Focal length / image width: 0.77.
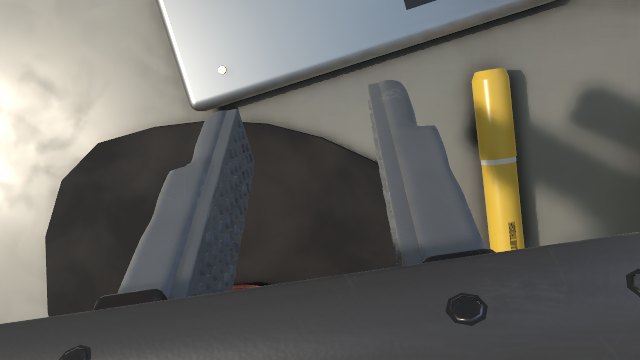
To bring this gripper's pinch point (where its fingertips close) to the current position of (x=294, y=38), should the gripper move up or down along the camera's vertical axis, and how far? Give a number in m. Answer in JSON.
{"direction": "up", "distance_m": 0.050}

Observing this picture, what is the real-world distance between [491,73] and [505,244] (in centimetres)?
8.2

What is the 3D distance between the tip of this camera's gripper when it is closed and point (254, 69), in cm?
9.7

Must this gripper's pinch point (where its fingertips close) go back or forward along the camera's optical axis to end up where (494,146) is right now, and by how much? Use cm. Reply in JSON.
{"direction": "forward", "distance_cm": 8.2}

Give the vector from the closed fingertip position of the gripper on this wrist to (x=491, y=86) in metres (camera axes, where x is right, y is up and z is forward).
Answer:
(0.083, 0.026, 0.078)

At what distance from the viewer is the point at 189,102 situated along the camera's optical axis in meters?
0.244

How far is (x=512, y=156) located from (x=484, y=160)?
0.013 m

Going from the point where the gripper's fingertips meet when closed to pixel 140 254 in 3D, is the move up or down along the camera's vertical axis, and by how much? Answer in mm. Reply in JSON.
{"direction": "down", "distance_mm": 32}

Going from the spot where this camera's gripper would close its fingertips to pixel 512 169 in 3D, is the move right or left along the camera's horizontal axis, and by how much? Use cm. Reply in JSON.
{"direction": "right", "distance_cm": 9.5}

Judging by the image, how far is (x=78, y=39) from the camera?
261mm

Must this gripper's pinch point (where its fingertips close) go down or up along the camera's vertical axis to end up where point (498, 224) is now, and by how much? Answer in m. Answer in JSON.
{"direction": "down", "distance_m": 0.038}

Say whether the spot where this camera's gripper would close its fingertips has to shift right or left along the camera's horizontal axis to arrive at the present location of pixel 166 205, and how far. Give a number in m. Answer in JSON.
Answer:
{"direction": "left", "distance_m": 0.031}

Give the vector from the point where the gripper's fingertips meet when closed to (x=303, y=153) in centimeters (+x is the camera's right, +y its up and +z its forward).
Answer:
(-0.5, -0.3, 10.2)

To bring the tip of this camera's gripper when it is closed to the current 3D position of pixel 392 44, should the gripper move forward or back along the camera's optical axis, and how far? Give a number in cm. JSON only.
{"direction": "forward", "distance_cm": 8.0}

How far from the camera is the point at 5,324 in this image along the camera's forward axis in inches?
2.86

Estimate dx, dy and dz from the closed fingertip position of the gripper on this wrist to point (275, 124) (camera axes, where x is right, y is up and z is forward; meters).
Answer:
(-0.020, 0.012, 0.106)

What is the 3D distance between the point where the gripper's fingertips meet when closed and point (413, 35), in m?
0.104

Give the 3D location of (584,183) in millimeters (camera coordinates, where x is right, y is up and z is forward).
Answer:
(132, -2, 248)

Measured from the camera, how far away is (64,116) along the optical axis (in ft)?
0.876
